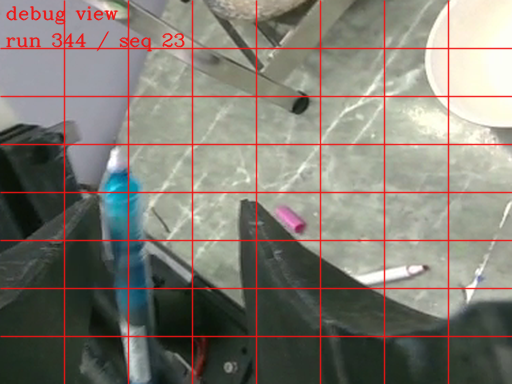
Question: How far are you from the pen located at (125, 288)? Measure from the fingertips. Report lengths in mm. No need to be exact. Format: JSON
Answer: {"estimate_mm": 23}

